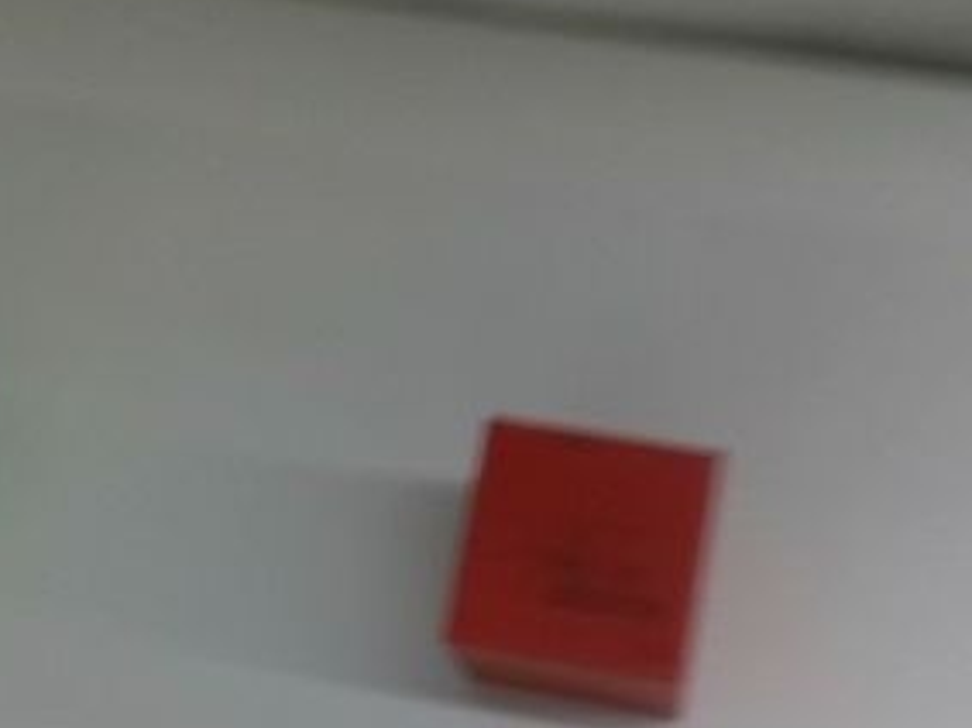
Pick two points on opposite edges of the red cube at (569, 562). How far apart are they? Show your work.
True size ≈ 4.8 cm
Edges: (466, 542), (699, 587)
Size in pixels = sqrt((699 - 466)^2 + (587 - 542)^2) = 237 px
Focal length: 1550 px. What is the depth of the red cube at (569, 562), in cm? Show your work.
Distance from the camera = focal length * true size / size in pixels = 1550 * 4.8 / 237 = 31.4 cm
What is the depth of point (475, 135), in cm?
40.0
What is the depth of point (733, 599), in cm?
36.2
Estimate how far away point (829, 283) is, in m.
0.38
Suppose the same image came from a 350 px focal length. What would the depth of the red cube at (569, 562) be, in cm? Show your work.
Distance from the camera = focal length * true size / size in pixels = 350 * 4.8 / 237 = 7.1 cm
